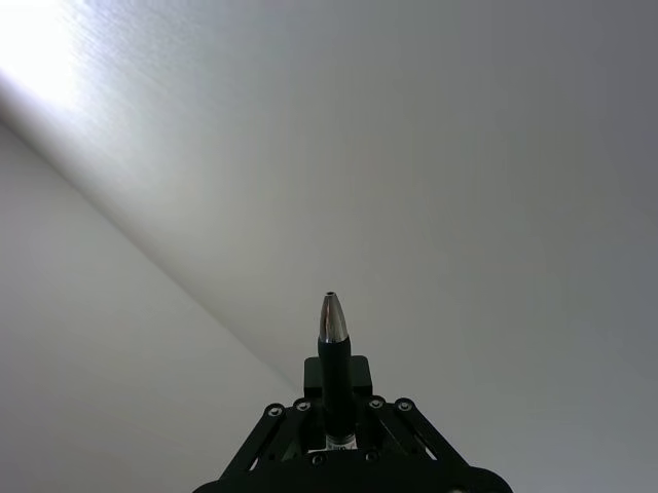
Operator: Estimate how far from the lens the spot at x=622, y=345 is. Measure in m. No need to be exact. Just the number.
Robot: 0.27
Operator: So how far is the spot at x=525, y=408 from the spot at x=73, y=67, in m? No need to be exact. Just the number.
Robot: 0.68
Operator: What's the depth of the spot at x=469, y=445 in this frame, in m? No need to be exact. Just the number.
Robot: 0.50
Operator: Between the spot at x=533, y=176 and the spot at x=73, y=67, how much farther out is the latter, in m? No need to be exact. Just the number.
Robot: 0.30
Operator: Tell me how much more distant the spot at x=525, y=408 is than the spot at x=567, y=368. Measure in m. No need to be exact. Just the number.
Robot: 0.07
Operator: From the camera, how far is the spot at x=574, y=187, in m? No need to be exact. Just the number.
Robot: 0.22
